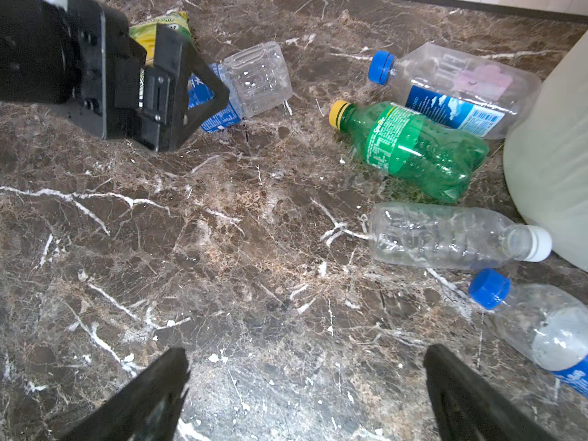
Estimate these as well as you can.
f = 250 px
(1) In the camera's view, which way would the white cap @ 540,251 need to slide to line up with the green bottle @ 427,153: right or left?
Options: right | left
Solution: left
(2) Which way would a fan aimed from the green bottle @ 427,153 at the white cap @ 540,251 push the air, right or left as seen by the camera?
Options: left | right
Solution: right
